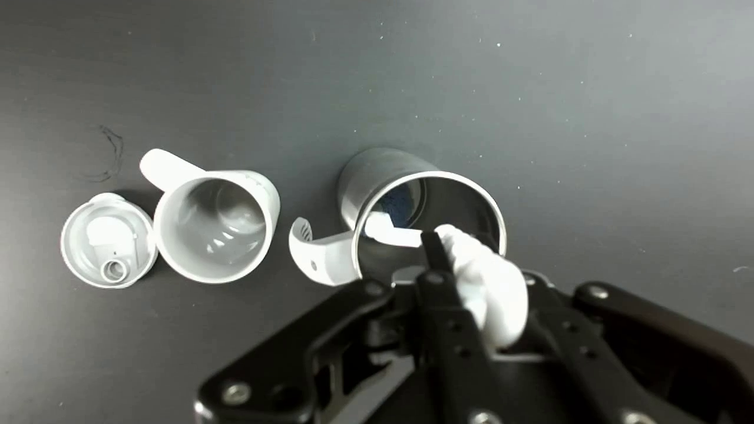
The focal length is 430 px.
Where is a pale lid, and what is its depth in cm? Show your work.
Location: (108, 235)
Edges: (72, 272), (145, 214)
Apparent size = √((145 − 72)² + (272 − 214)²) = 93 px
Real size ≈ 8.9 cm
Distance from the camera = focal length × real size ÷ apparent size = 430 × 8.9 ÷ 93 = 41.2 cm
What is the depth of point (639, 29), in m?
0.458
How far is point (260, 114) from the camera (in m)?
0.431
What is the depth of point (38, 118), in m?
0.409
